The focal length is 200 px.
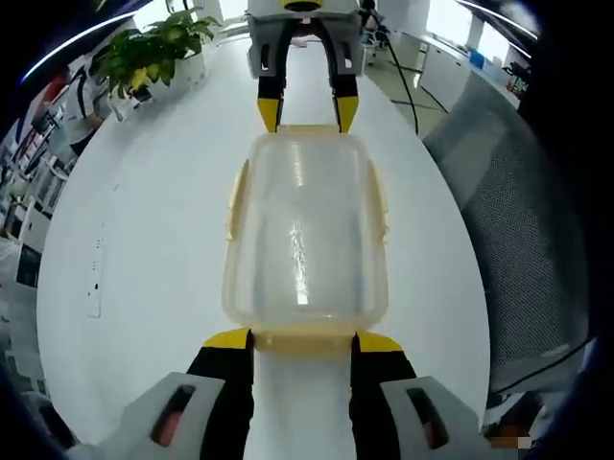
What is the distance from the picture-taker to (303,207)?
176 millimetres

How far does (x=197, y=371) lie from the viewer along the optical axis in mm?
59

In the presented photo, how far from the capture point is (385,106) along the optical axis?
329 mm

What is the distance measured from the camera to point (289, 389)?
15.8cm

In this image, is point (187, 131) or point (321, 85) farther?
point (321, 85)

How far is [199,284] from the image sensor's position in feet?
0.670

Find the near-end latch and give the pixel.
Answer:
[303,338]

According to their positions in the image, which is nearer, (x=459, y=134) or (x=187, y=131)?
(x=459, y=134)

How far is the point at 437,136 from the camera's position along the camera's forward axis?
26.3cm

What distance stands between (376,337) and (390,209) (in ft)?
0.591

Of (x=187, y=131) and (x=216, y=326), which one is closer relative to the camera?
(x=216, y=326)

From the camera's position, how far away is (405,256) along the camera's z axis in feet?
0.682

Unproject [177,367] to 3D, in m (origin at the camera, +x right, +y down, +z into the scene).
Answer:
(-0.147, 0.151, 0.164)

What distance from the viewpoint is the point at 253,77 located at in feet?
0.439

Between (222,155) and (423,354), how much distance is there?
378mm

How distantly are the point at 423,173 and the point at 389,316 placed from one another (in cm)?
21.0

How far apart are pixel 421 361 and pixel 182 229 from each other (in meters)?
0.327

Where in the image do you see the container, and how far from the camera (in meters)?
[305,235], 0.168 meters

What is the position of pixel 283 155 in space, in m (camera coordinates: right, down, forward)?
(-0.020, -0.080, 0.188)
